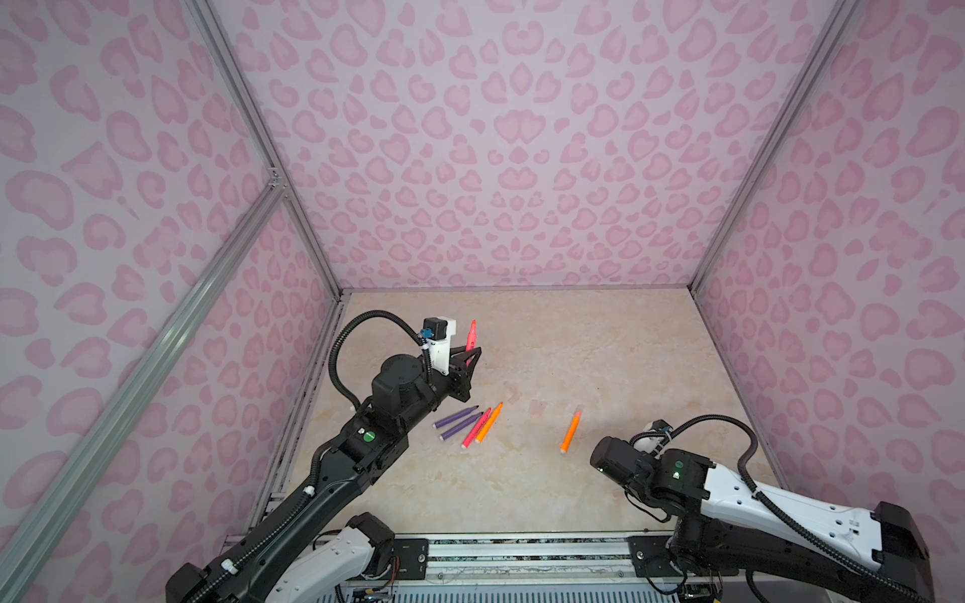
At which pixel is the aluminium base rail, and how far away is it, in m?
(594, 549), 0.759 m
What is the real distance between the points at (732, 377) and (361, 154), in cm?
116.2
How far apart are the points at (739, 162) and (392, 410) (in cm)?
100.9
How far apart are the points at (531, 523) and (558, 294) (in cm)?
67.6
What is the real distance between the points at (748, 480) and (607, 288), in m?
0.816
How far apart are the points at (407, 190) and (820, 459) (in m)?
1.151
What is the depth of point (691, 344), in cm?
109.5
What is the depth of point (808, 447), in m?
0.835
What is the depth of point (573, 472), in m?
0.862
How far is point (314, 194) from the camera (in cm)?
100.3
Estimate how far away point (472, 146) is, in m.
0.924
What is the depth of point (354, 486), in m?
0.489
